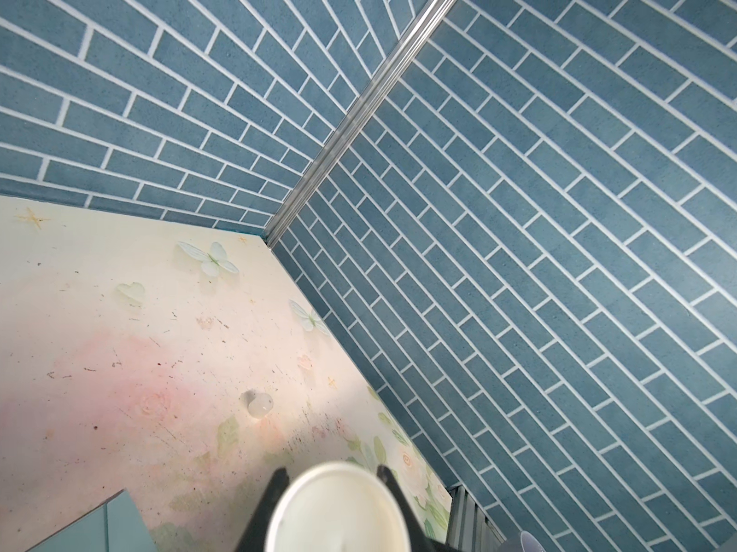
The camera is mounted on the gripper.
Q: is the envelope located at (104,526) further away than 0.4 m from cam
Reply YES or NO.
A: NO
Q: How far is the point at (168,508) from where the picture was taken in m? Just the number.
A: 0.251
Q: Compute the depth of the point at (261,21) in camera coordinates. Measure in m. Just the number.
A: 0.450
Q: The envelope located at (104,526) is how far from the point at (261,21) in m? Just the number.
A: 0.578
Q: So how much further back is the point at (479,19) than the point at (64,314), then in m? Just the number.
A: 0.368
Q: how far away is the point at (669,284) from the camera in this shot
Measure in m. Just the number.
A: 0.568
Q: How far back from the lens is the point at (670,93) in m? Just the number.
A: 0.571
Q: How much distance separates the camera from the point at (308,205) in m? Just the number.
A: 0.795
